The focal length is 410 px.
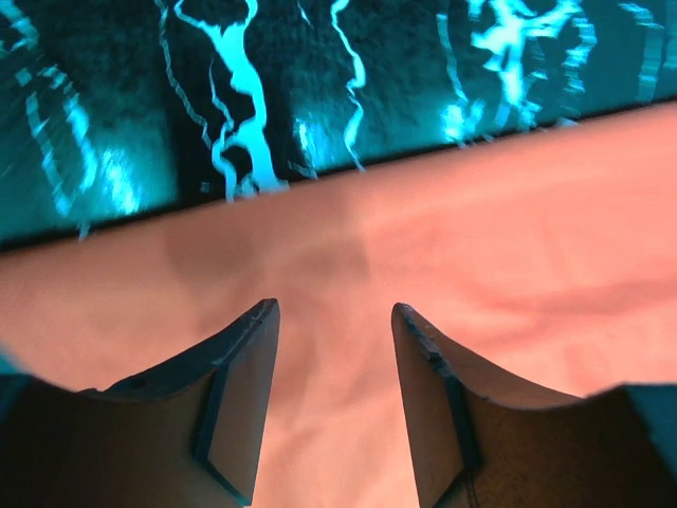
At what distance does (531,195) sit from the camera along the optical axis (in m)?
0.18

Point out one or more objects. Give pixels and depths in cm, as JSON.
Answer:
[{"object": "cloth", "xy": [476, 212], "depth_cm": 17.7}]

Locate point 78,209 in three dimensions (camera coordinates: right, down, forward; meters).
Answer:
(-0.086, -0.016, 0.134)

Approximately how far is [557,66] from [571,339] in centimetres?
14.5

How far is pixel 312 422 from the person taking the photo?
19.9 cm

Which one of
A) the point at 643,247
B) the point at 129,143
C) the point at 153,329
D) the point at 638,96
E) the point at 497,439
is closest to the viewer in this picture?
the point at 497,439

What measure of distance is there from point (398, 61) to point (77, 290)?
13.6cm

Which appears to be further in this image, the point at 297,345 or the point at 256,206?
the point at 297,345

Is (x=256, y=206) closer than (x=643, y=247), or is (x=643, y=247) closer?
(x=256, y=206)

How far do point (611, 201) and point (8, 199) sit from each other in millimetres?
242

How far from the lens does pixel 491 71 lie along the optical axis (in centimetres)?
15.4

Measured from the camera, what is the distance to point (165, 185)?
5.45 inches

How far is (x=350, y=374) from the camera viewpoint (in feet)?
0.63

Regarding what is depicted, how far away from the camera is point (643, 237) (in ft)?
0.69

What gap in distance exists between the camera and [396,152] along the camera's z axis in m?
0.16

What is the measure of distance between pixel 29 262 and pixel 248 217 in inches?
2.87

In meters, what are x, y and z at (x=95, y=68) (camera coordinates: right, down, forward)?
(-0.072, -0.056, 0.120)

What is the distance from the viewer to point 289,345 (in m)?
0.18
